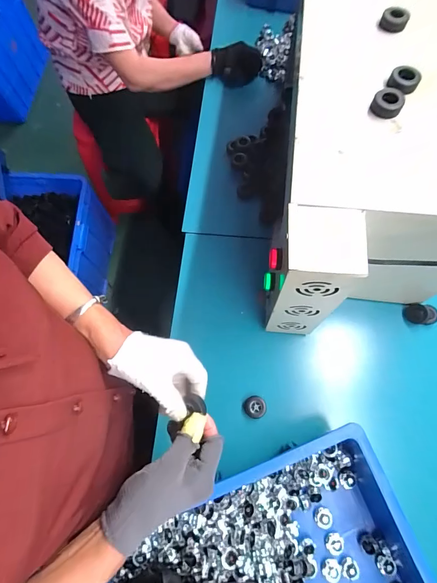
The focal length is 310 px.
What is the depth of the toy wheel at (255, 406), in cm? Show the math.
Edge pixels: (242, 407), (266, 407)
Physical size ~ 4.3 cm
Size in pixels = 266 - 242 = 24 px
Distance = focal length * physical size / size in pixels = 310 * 4.3 / 24 = 55.5 cm
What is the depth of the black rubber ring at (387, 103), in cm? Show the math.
Edge pixels: (394, 88), (379, 118)
Physical size ~ 4.4 cm
Size in pixels = sqrt((394 - 379)**2 + (118 - 88)**2) = 34 px
Distance = focal length * physical size / size in pixels = 310 * 4.4 / 34 = 40.1 cm
